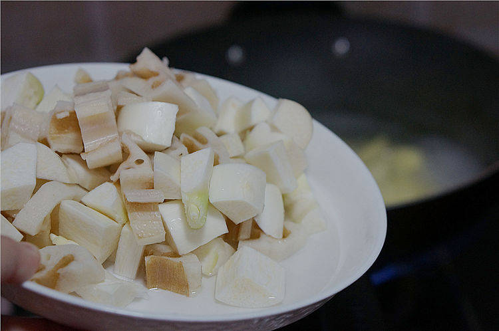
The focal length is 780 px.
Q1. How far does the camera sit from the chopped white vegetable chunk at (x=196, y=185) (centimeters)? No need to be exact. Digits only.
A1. 32

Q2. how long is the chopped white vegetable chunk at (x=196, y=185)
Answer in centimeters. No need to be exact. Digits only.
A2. 3

